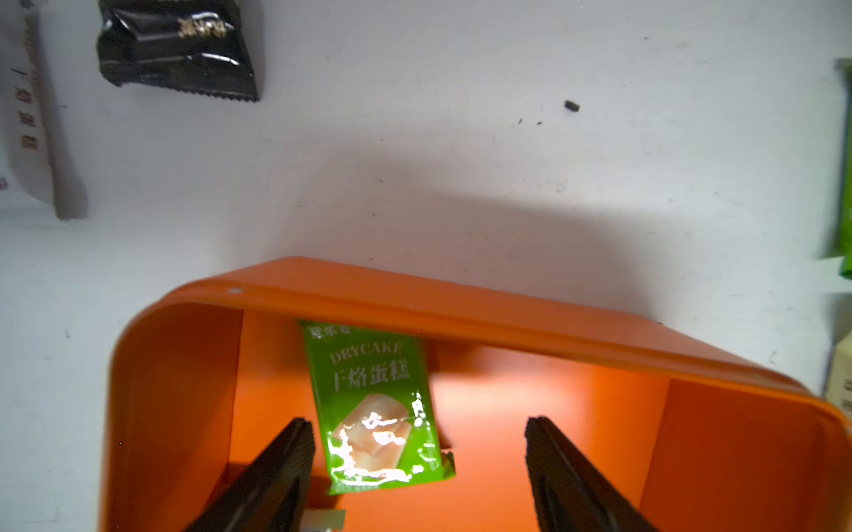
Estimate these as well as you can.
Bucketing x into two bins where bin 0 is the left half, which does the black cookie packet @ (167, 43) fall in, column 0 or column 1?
column 0

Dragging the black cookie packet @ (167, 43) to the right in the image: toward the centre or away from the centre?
toward the centre

